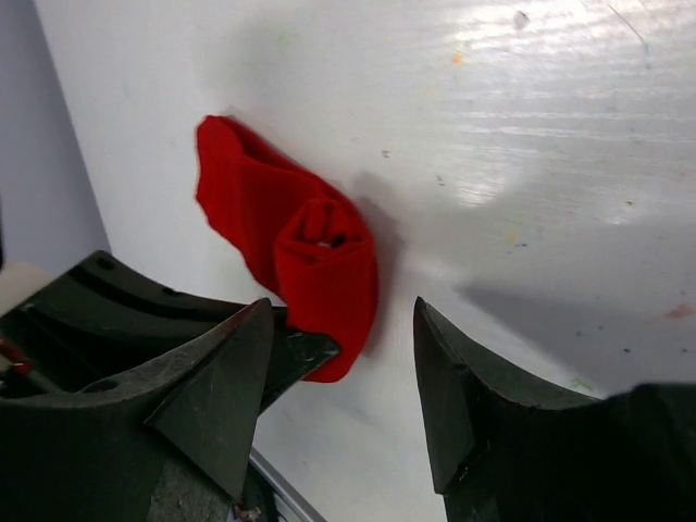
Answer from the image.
how far is the red fabric sock at pixel (306, 244) away from the gripper tips
Round it.
=> Around 3 cm.
